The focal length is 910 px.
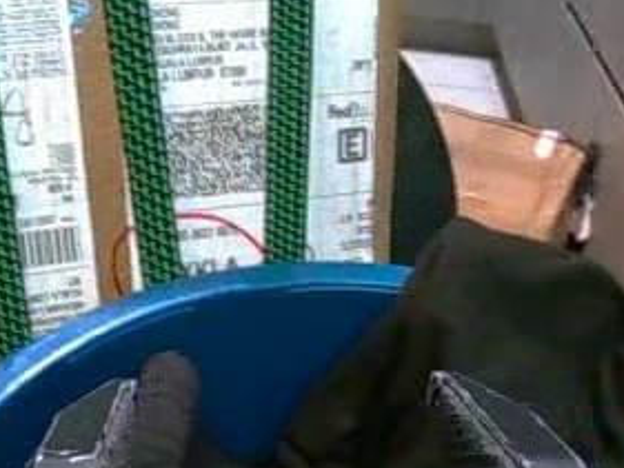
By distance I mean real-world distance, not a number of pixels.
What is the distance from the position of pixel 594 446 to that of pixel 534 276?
57mm

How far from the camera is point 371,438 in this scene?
1.003 feet

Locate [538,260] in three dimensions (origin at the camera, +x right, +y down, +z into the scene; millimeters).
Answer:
(73, 9, 309)

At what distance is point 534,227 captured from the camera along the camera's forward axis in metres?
1.135

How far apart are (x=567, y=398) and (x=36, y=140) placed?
0.614ft

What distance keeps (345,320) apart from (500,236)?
6.0 centimetres

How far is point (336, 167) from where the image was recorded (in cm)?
34.1

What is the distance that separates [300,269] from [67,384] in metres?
0.097

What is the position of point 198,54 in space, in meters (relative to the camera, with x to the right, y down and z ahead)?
(-0.039, -0.061, 0.312)

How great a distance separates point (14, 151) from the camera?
29.0cm

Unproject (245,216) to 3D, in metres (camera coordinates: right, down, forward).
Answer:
(-0.025, -0.006, 0.330)

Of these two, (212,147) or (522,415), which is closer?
(522,415)

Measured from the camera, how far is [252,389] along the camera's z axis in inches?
12.90

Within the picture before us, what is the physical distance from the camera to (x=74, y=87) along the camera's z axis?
0.295 meters

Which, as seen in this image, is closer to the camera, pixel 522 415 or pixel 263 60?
pixel 522 415

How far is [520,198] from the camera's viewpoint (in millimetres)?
1183

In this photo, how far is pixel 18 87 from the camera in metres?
0.287

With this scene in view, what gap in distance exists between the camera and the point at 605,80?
1.276 m

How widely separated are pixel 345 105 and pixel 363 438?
0.393 ft

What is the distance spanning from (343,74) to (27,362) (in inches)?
6.03
